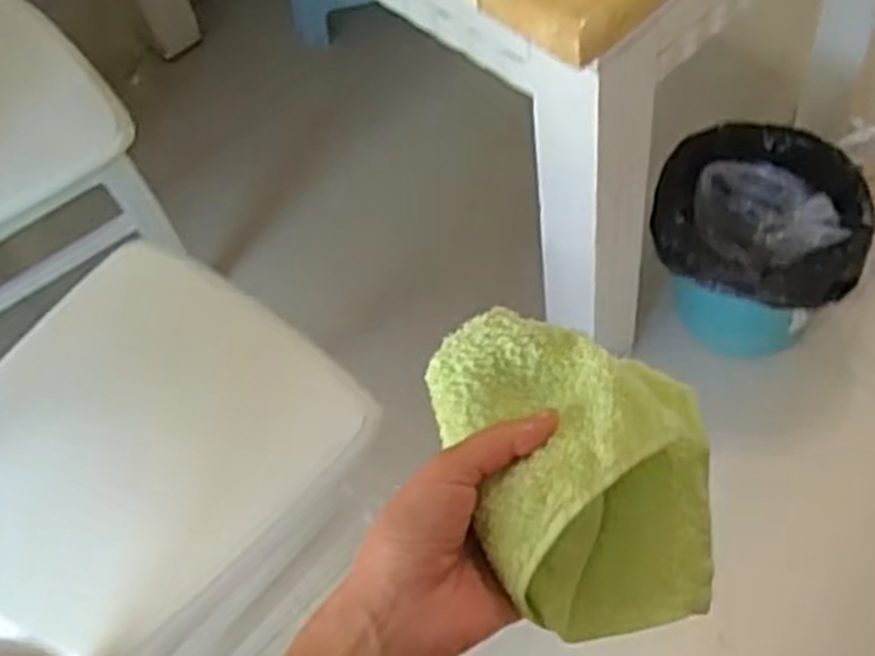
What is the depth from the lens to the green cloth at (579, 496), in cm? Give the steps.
Opposite edges: (568, 329), (568, 642)
Physical span parallel to the image plane ≈ 14.7 cm
Span in the image = 642 − 329 = 313 px
Focal length ≈ 960 px
Distance from the camera = focal length × physical span / span in the image = 960 × 14.7 / 313 = 45.1 cm
